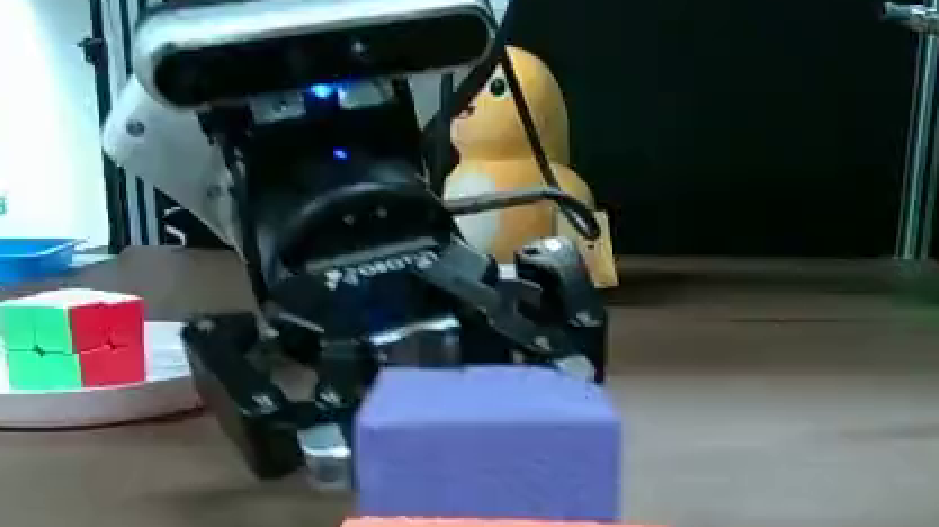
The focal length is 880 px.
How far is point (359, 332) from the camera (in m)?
0.28
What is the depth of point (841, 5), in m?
1.27
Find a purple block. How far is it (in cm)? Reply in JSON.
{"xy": [487, 442], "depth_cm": 19.8}
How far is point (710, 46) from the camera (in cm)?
127.4
